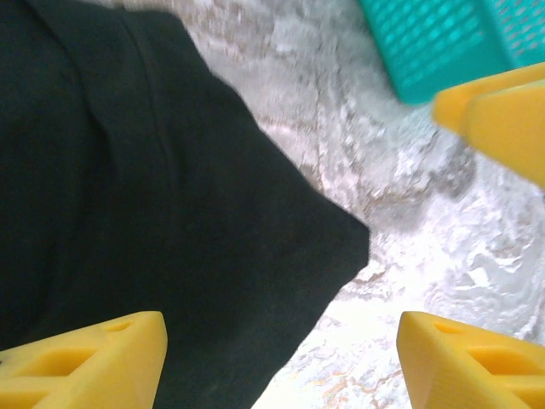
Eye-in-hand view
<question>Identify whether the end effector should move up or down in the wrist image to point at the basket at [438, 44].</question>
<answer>Up.</answer>
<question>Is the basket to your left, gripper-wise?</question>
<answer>No.</answer>
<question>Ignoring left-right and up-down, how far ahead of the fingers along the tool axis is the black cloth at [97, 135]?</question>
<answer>Roughly 7.6 centimeters.</answer>
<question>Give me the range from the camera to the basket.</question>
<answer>Roughly 25.2 centimeters.</answer>
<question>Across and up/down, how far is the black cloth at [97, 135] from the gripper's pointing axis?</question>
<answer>8.2 centimeters to the left and 3.6 centimeters up.</answer>
